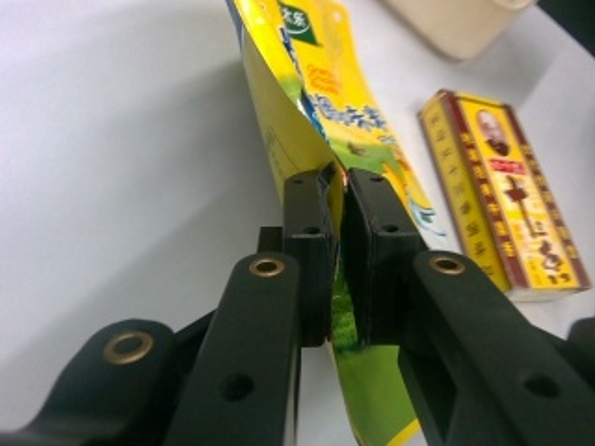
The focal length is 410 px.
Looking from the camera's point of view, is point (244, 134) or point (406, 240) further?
point (244, 134)

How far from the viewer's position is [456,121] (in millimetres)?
219

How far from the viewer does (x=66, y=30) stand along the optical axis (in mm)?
175

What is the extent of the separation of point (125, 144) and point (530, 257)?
0.191 m

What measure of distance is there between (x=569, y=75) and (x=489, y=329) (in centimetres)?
41.5

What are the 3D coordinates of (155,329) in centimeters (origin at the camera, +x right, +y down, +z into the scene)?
(-2.2, 1.7, 6.3)

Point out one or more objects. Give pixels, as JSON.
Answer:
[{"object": "pouch", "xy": [322, 103]}]

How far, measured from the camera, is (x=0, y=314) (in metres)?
0.119

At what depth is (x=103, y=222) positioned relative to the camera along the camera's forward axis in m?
0.143

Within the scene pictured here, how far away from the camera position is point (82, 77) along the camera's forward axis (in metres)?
0.167

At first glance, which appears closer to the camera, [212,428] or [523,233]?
[212,428]

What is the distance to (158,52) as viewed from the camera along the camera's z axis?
19.0 cm

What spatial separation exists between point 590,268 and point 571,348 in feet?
0.775

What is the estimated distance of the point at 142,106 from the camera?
17.2cm

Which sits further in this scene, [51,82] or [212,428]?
[51,82]

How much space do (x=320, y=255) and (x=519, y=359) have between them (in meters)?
0.042

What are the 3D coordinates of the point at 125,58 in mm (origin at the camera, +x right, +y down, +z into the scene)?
(-76, -73, 180)

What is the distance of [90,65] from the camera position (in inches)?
6.75
